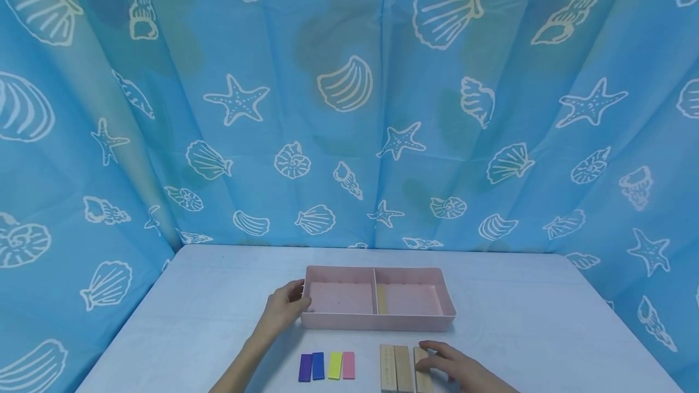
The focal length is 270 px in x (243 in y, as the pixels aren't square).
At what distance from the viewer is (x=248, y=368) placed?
39.1cm

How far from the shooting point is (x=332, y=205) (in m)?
0.63

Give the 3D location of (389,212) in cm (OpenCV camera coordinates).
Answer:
(10.8, 4.0, 64.0)

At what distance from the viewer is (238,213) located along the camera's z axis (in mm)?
637

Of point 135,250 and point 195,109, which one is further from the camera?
point 135,250

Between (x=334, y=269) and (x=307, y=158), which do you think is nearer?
(x=307, y=158)

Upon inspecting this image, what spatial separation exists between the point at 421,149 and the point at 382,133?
95 millimetres

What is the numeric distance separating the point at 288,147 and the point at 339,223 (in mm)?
243

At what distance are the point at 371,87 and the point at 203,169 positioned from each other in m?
0.38

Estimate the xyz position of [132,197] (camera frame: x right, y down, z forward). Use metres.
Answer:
(-0.433, -0.001, 0.555)

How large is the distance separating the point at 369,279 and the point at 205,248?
0.44 metres

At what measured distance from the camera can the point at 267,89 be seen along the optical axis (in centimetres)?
45.8

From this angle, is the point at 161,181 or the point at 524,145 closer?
the point at 524,145

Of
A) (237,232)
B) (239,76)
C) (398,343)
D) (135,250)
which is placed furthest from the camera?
(237,232)

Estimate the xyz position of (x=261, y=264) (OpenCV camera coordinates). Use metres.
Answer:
(-0.205, 0.184, 0.673)

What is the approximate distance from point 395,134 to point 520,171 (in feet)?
0.92

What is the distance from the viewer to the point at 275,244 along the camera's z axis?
2.315ft

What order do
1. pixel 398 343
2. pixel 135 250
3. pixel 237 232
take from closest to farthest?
pixel 398 343 → pixel 135 250 → pixel 237 232

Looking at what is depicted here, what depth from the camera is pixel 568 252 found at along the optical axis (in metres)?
0.71

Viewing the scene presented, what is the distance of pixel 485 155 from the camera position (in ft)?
1.69

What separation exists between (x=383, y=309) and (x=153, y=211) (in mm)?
588

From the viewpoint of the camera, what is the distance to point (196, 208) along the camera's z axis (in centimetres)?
63.4

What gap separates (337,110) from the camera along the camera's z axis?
18.60 inches
